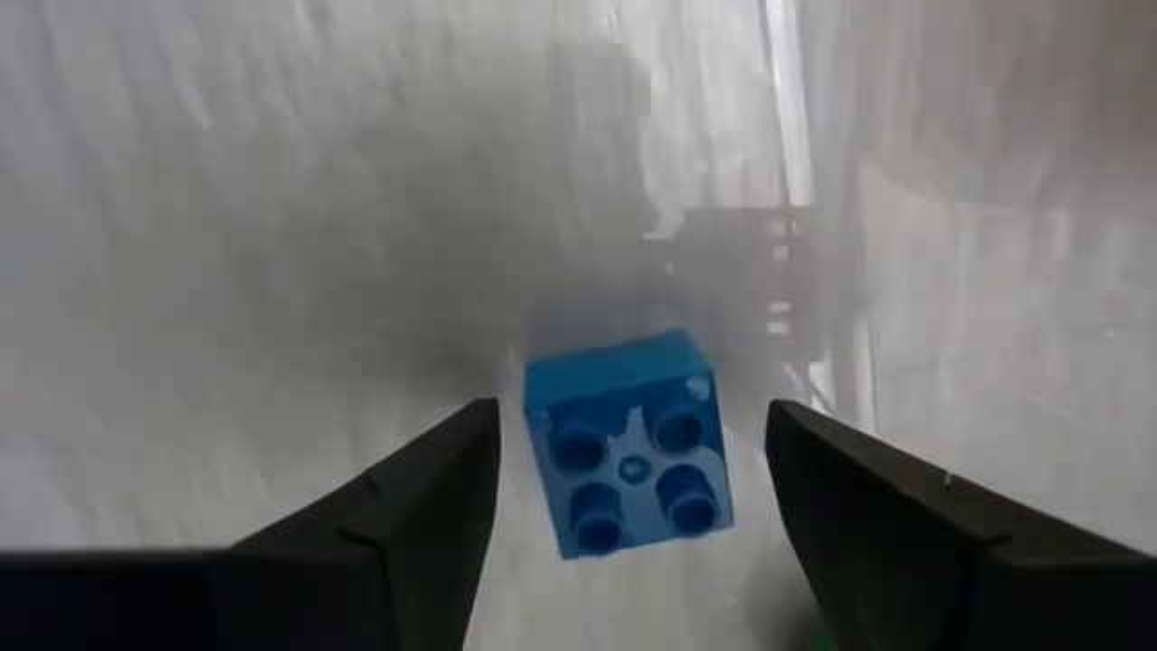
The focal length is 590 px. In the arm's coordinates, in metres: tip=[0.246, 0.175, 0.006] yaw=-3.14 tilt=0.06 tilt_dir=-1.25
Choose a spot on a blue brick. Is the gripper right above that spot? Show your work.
Blue brick: pixel (620, 405)
Going straight down, the gripper lands at: (636, 427)
Error right in the picture ≈ -0.004 m
Error up in the picture ≈ 0.008 m
Picture right, in the arm's axes = (cos(yaw), sin(yaw)) = (cos(-3.14), sin(-3.14)) = (-1.000, -0.002)
Picture up, in the arm's axes = (-sin(yaw), cos(yaw)) = (0.002, -1.000)
Move = error right × picture right + error up × picture up = -0.004 × (-1.000, -0.002) + 0.008 × (0.002, -1.000) = (0.004, -0.008) m
New position = tip + move = (0.246, 0.175) + (0.004, -0.008) = (0.250, 0.167) m
Length of the move = √(0.004² + (-0.008)²) = 0.009 m
Lined up (within 0.02 m)? 0.009 < 0.02, so yes
